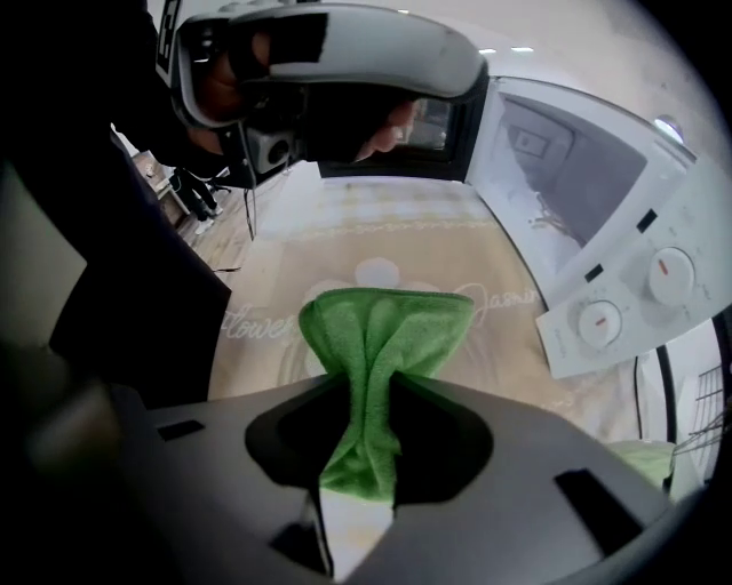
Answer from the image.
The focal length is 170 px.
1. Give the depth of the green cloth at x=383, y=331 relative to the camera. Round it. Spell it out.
Eleven centimetres.
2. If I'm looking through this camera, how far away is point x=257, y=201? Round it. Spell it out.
One hundred ninety-five centimetres.
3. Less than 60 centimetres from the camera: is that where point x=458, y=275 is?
Yes.
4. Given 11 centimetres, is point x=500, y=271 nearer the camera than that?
No.
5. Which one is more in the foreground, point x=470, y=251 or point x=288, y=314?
Point x=288, y=314.
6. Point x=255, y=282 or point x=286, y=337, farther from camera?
Point x=255, y=282.
